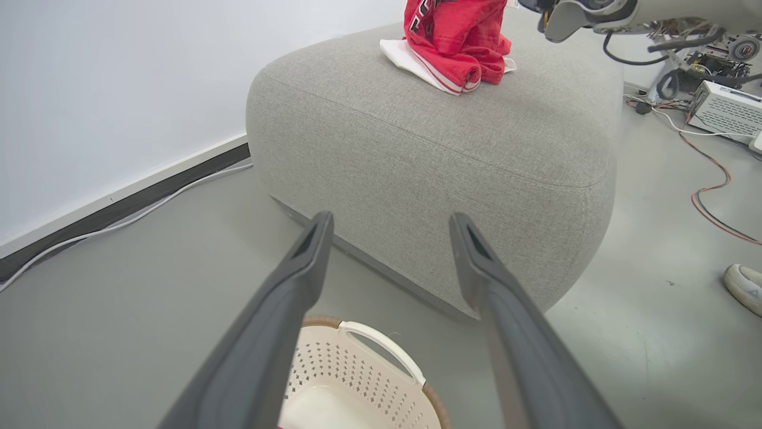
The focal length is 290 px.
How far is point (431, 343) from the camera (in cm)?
47.2
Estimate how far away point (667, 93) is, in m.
1.436
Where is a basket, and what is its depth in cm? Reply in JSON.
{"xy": [350, 391], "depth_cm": 39.8}
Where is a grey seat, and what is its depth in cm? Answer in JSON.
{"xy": [390, 152], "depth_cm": 34.1}
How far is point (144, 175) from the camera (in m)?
0.591
